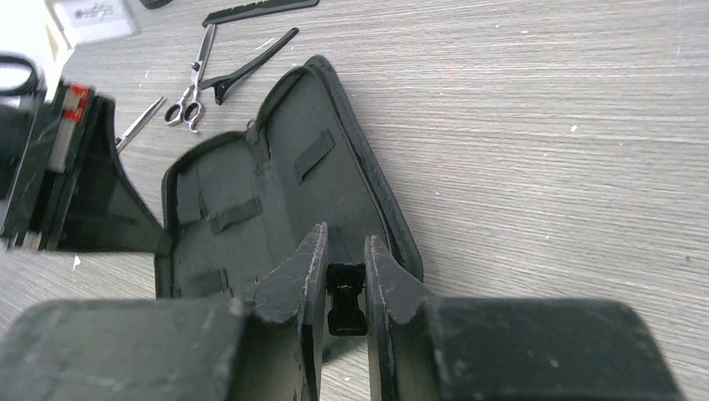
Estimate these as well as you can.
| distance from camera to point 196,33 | 45.5 cm |
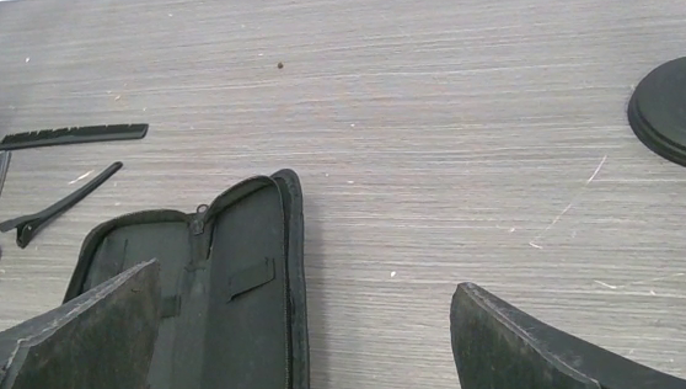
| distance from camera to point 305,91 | 50.1 cm |
